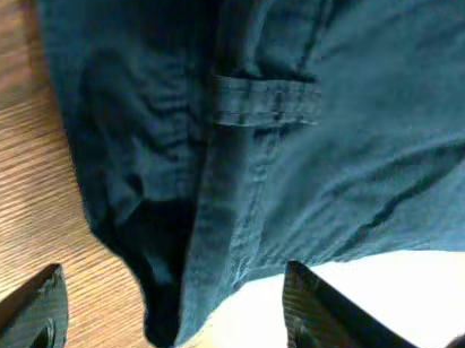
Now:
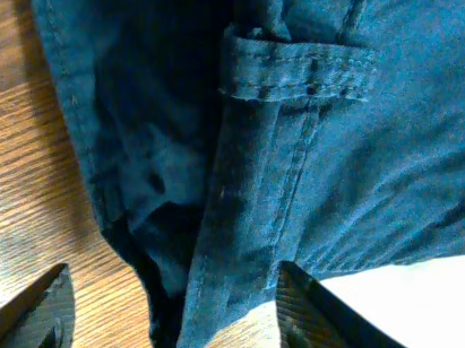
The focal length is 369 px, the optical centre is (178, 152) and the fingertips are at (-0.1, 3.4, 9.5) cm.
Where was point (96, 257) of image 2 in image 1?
[76, 253]
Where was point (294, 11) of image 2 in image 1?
[263, 56]
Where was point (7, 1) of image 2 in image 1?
[14, 36]
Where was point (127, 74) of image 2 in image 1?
[115, 95]
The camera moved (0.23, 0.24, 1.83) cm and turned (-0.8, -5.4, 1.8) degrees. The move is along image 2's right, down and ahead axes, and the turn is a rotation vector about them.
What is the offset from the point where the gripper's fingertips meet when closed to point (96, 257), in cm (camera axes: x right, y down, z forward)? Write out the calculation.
Same point in image 1: (76, 253)
Lens distortion: small
With the camera's turn undone = (76, 253) rotated by (0.8, 5.4, -1.8) degrees = (116, 248)
Disparity in x = 116 - 96 = 20 px
Pixels from centre = 116 - 178 = -62 px
Depth = (focal length × move right - pixels from centre × move ahead) / disparity = (369 × 0.23 - (-62) × 1.83) / 20 = (84.87 - (-113.46)) / 20 = 198.33 / 20 = 9.9 cm
Right of the camera = (x - centre x) × depth / focal length = (96 - 178) × 9.9 / 369 = -2.2 cm
Down from the camera = (y - centre y) × depth / focal length = (257 - 152) × 9.9 / 369 = 2.8 cm
From the fingertips = (right, down, depth) - fingertips = (-2.2, 2.8, 9.9) - (-0.1, 3.4, 9.5) = (-2.1, -0.6, 0.4) cm
Would the fingertips close on that exact spot? maybe
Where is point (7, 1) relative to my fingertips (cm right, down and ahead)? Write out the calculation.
Same point in image 1: (14, 36)
Lens distortion: small
With the camera's turn undone = (14, 36) rotated by (0.8, 5.4, -1.8) degrees = (50, 39)
Disparity in x = 50 - 7 = 43 px
Pixels from centre = 50 - 178 = -128 px
Depth = (focal length × move right - pixels from centre × move ahead) / disparity = (369 × 0.23 - (-128) × 1.83) / 43 = (84.87 - (-234.24)) / 43 = 319.11 / 43 = 7.4 cm
Right of the camera = (x - centre x) × depth / focal length = (7 - 178) × 7.4 / 369 = -3.4 cm
Down from the camera = (y - centre y) × depth / focal length = (1 - 152) × 7.4 / 369 = -3.0 cm
From the fingertips = (right, down, depth) - fingertips = (-3.4, -3.0, 7.4) - (-0.1, 3.4, 9.5) = (-3.3, -6.4, -2.1) cm
Would the fingertips close on that exact spot? no
